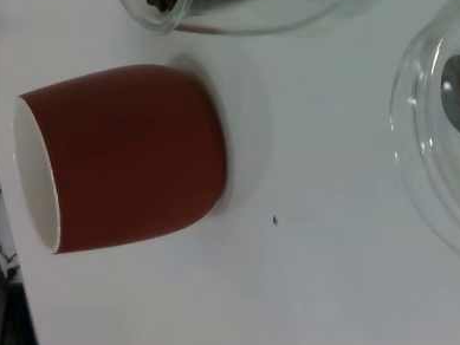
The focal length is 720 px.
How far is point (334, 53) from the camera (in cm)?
28.9
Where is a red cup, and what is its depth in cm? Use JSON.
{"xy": [120, 156], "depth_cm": 34.4}
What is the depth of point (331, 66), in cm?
29.2
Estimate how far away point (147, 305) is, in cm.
53.1
